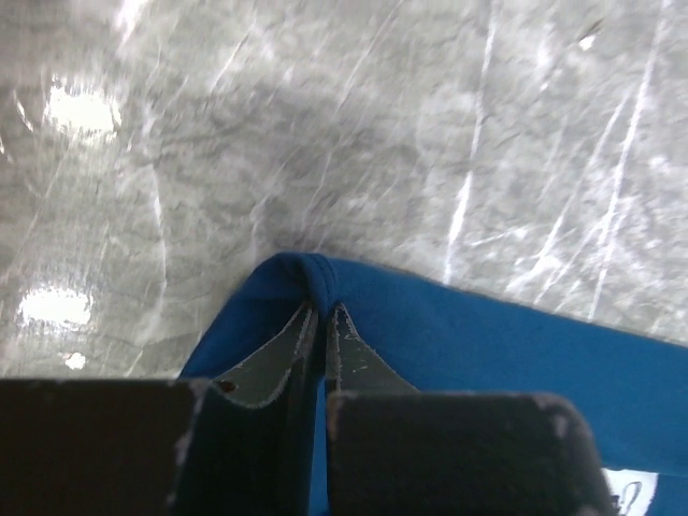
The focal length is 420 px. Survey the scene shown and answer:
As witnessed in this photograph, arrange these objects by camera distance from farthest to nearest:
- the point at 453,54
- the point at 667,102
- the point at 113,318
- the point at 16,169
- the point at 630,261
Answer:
1. the point at 630,261
2. the point at 667,102
3. the point at 453,54
4. the point at 113,318
5. the point at 16,169

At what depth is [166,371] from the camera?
0.161m

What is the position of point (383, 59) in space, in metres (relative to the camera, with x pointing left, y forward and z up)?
(-0.016, 0.160, 0.077)

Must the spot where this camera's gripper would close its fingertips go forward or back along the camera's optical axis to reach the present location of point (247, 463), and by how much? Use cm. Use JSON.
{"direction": "back", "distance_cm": 9.8}

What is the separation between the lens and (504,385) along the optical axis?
221 mm

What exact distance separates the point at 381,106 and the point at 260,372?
0.119 meters

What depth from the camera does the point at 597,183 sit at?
0.218 meters

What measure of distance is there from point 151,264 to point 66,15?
0.079m

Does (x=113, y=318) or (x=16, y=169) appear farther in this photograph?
(x=113, y=318)

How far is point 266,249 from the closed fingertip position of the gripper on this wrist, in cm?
3.5

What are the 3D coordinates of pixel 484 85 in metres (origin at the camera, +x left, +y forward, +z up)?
(-0.060, 0.178, 0.075)

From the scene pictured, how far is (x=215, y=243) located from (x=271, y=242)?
21 mm

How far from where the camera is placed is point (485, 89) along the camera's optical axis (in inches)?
7.05

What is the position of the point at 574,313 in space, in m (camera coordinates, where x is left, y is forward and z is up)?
(-0.132, 0.238, -0.030)

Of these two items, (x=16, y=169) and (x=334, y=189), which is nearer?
(x=16, y=169)

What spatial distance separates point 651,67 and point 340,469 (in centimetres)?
26.4

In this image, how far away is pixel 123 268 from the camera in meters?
0.146

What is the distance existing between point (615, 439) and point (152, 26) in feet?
1.065

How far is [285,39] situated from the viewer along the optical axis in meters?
0.145

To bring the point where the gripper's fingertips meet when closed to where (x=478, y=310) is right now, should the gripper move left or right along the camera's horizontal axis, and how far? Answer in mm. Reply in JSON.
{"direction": "right", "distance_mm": 73}

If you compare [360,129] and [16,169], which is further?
[360,129]

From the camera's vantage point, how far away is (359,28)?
0.153 m

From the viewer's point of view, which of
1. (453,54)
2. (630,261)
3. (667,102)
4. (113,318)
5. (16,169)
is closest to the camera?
(16,169)

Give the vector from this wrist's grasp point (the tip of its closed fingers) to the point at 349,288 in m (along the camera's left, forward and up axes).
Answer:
(-0.009, 0.025, 0.006)

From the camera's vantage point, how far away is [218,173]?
0.149m

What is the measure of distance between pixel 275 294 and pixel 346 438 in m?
0.132

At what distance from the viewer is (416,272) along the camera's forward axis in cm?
19.1
